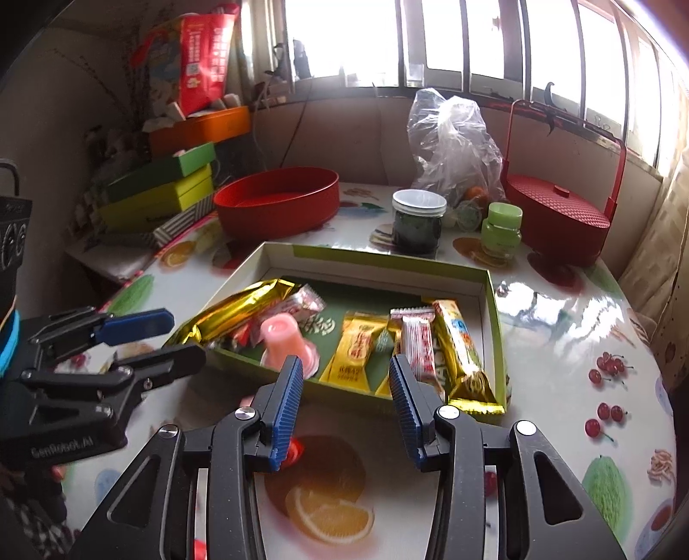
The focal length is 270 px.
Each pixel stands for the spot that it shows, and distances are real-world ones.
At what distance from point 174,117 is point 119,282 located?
0.40 metres

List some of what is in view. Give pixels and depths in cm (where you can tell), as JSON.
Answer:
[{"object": "white-and-red packet", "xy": [420, 345], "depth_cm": 16.7}, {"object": "long gold bar", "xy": [233, 315], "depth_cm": 19.3}, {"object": "red lidded basket", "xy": [560, 216], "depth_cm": 27.0}, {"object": "upturned pink jelly cup", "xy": [284, 340], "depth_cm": 17.9}, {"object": "red oval tub", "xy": [280, 198]}, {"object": "shallow green box", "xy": [379, 259], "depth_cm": 26.2}]

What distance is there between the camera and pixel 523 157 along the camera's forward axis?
1.350 ft

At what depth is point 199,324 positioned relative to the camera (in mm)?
169

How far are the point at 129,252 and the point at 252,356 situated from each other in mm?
439

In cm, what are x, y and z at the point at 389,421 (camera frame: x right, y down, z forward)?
(3.2, 8.8, 16.6)

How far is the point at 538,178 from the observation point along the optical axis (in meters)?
0.38

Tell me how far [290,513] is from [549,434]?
0.19 metres

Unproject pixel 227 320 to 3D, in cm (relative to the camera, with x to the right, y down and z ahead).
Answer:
(-8.9, 2.0, 18.9)

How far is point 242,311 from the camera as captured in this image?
0.659ft

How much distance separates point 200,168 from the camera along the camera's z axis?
471 millimetres

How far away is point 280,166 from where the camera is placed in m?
0.65

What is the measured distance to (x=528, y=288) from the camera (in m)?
0.26

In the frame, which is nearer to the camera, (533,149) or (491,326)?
(491,326)

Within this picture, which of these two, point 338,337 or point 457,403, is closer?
point 457,403

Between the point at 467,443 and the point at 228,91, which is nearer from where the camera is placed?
the point at 467,443

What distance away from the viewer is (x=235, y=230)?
0.37m

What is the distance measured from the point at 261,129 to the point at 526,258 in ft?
2.23
